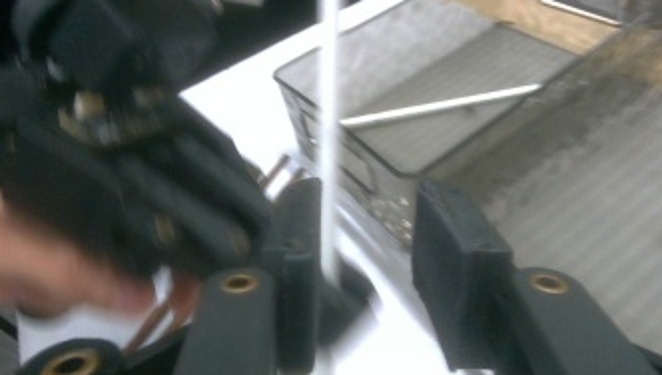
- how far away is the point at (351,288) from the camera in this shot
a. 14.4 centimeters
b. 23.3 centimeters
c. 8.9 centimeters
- a
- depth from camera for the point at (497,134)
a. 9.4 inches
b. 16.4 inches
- a
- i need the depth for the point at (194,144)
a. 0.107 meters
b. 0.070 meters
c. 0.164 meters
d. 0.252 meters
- c
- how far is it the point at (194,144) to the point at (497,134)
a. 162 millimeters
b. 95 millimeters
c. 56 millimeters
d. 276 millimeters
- a
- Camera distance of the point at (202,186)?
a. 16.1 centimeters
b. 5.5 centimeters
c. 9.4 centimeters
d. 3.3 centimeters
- a
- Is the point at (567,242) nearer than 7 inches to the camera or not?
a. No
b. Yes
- a
